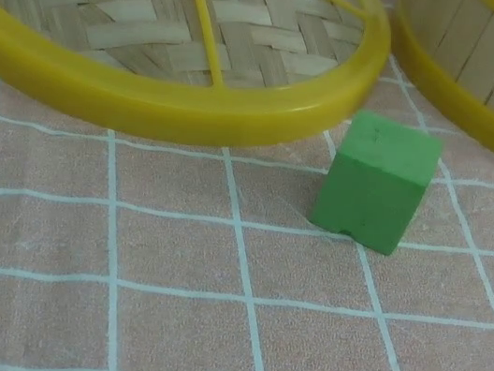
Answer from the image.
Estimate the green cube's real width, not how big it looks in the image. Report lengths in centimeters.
3.2 centimetres
